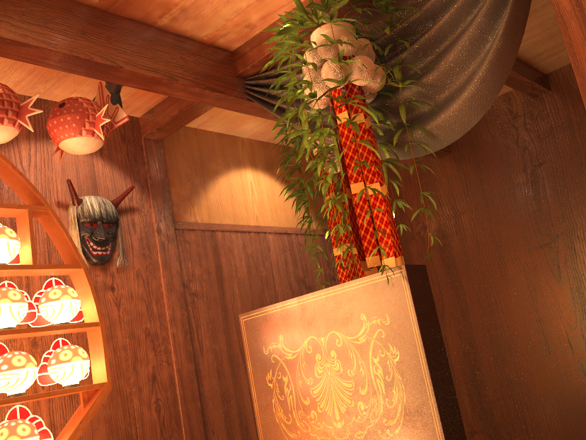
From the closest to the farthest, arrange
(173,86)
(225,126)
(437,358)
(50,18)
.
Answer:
(437,358) → (50,18) → (173,86) → (225,126)

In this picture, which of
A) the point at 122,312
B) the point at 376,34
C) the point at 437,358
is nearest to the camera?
the point at 437,358

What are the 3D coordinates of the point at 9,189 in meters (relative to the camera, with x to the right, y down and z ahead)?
(-1.28, -0.14, 2.98)

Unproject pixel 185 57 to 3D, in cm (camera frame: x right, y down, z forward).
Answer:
(-48, -72, 285)

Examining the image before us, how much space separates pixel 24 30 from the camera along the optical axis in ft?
7.62

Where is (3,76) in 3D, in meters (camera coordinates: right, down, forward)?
(-1.31, -0.65, 2.98)

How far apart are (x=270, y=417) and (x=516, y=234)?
241 cm

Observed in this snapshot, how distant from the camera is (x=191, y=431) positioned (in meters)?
3.24

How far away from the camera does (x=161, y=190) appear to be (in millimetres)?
3559

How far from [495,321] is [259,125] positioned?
206 centimetres

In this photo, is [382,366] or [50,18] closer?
[382,366]

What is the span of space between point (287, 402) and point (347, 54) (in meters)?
1.33

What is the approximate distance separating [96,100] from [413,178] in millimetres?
2768

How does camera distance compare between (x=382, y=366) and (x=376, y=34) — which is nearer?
(x=382, y=366)

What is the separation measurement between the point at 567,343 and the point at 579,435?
0.56 meters

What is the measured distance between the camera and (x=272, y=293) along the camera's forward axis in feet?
12.9

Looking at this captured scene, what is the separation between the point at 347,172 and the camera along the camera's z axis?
2414 millimetres

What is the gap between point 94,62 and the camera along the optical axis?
2.50 metres

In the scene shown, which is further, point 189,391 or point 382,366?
point 189,391

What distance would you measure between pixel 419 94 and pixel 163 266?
1.73 metres

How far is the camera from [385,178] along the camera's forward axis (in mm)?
2465

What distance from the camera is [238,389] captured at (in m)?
3.53

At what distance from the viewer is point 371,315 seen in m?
2.15
